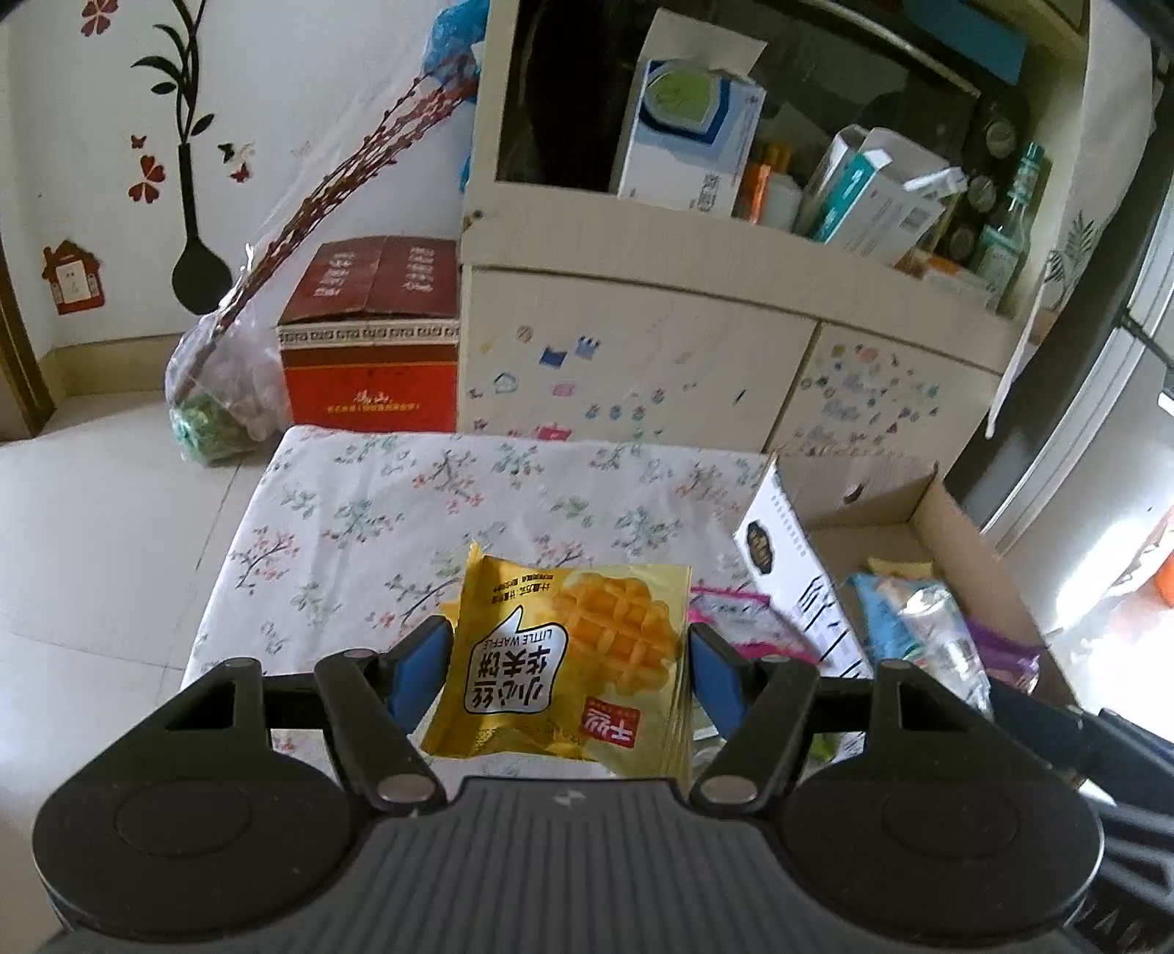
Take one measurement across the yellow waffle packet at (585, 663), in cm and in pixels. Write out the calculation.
Physical size: about 5.9 cm
Endpoints: (453, 649), (686, 675)
Size in pixels = sqrt((686 - 453)^2 + (675 - 649)^2) = 234 px
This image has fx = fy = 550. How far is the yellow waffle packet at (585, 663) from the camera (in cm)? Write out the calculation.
Distance from the camera = focal length * physical size / size in pixels = 550 * 5.9 / 234 = 13.9 cm
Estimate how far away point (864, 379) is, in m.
0.425
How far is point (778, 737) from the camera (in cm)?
6.9
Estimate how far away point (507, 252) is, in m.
0.334
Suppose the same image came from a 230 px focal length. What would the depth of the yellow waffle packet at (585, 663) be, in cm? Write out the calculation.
Distance from the camera = focal length * physical size / size in pixels = 230 * 5.9 / 234 = 5.8 cm
